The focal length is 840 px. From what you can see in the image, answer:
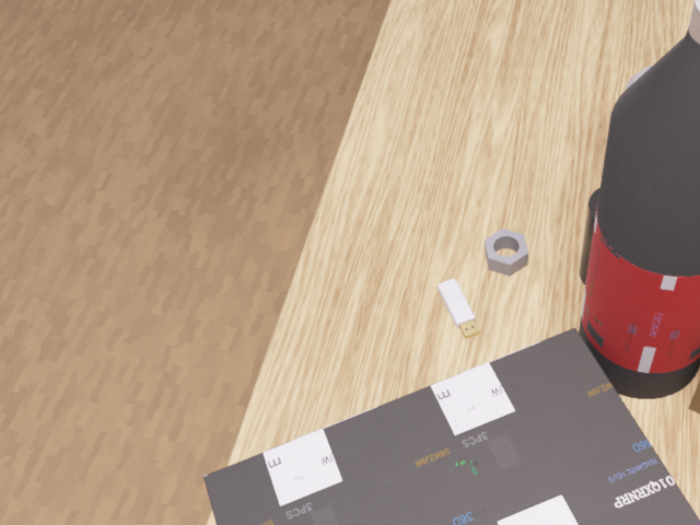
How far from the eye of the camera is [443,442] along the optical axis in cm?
55.2

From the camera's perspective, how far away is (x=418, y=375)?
0.644 meters

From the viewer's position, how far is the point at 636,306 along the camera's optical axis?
52.1 cm

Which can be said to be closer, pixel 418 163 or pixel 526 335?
pixel 526 335

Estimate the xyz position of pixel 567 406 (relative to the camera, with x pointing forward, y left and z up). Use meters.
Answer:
(0.555, -0.142, -0.094)

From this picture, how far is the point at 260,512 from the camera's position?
0.541m

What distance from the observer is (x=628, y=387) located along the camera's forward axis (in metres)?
0.600

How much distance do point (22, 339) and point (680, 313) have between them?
1.565m

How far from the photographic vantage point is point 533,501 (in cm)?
52.1

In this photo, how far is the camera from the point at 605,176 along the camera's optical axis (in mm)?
478

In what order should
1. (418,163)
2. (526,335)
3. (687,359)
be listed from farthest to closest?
(418,163)
(526,335)
(687,359)

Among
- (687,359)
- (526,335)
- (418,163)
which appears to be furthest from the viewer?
(418,163)

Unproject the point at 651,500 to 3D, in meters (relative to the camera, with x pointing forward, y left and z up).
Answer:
(0.512, -0.182, -0.144)

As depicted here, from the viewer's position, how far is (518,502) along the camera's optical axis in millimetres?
522

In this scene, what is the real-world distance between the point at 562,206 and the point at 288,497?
0.346 metres

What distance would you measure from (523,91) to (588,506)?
0.427m

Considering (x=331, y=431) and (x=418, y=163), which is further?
(x=418, y=163)

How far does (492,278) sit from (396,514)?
0.232 m

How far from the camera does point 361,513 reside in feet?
1.744

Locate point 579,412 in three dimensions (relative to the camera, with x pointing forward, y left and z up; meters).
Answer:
(0.551, -0.149, -0.098)

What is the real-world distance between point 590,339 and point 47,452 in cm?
131.0

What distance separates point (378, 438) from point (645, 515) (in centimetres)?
17.0
